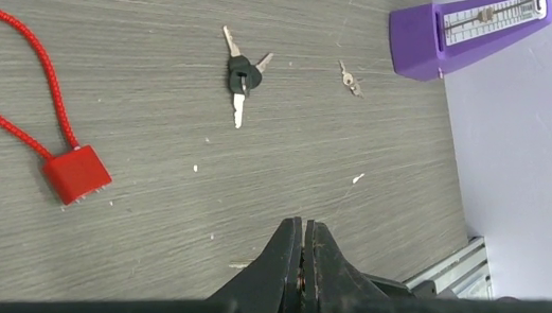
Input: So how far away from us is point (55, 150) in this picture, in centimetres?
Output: 33.2 cm.
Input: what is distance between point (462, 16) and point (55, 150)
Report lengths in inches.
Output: 20.6 in.
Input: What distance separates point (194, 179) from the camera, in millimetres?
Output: 406 mm.
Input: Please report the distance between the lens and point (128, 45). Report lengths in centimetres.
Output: 38.1 cm.
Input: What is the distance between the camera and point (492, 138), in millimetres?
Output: 763 mm.
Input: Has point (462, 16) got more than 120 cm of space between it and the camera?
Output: No.
